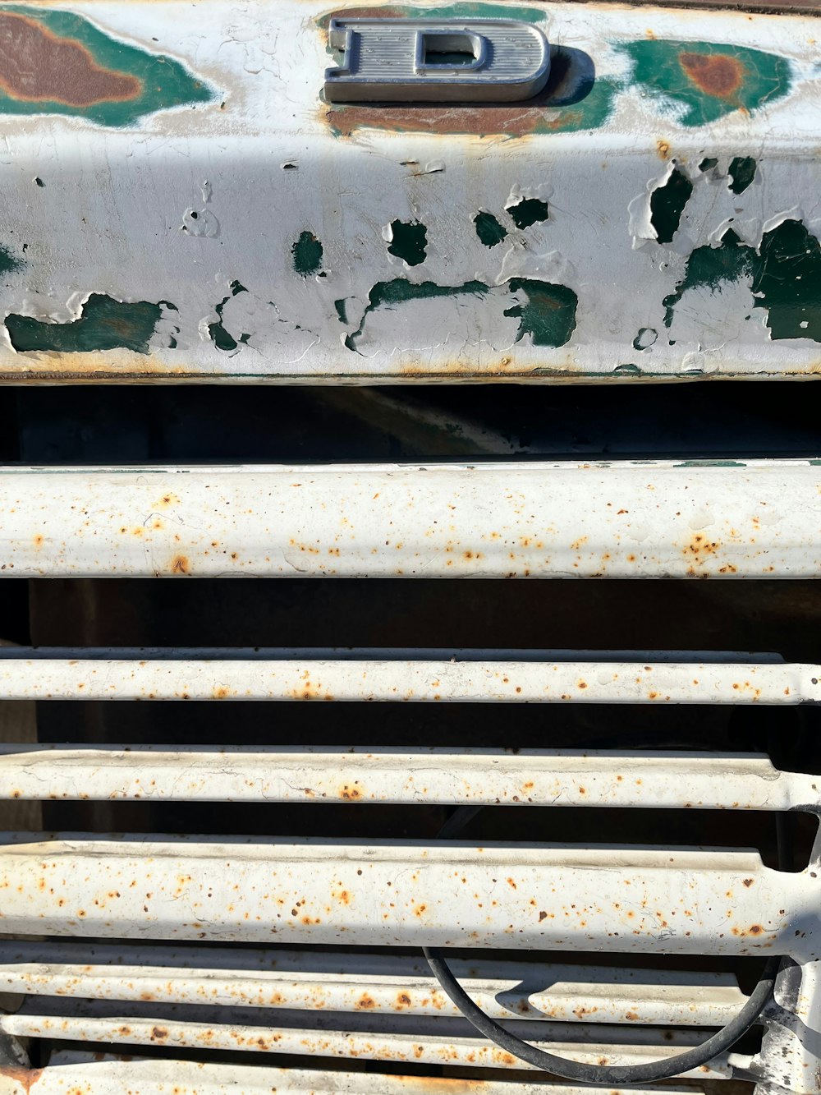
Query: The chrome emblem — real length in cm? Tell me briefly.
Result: Roughly 8.8 cm at its longest.
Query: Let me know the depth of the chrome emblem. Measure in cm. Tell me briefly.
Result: Roughly 42.1 cm from the viewpoint.
